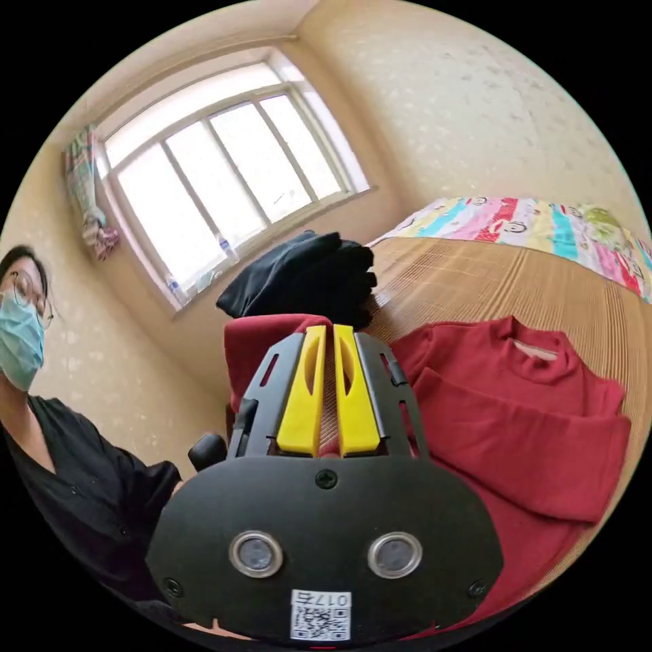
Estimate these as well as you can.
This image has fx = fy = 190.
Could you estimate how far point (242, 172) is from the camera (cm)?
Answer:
Close to 112.8 cm.
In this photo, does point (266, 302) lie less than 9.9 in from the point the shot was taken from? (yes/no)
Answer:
No
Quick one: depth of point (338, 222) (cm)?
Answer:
The camera is 142.4 cm from point (338, 222).
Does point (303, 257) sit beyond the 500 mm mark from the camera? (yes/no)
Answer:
No
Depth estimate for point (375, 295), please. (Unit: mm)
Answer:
Roughly 643 mm from the viewpoint.
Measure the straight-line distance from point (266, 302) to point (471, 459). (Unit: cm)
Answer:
43.7 cm or so.
